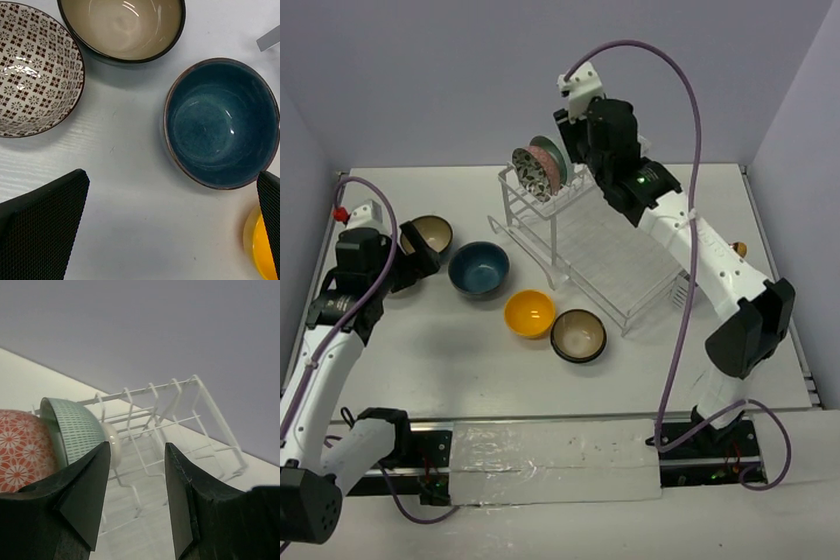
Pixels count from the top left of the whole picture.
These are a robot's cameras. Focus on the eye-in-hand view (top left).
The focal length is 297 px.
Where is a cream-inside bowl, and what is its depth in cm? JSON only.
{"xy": [121, 7], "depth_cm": 33.1}
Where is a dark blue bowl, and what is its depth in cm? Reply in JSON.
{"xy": [222, 124], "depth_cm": 37.5}
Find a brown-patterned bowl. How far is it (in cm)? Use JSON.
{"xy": [9, 69], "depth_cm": 28.7}
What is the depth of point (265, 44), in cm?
33.5
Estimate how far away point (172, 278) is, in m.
0.343
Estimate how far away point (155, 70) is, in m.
0.356
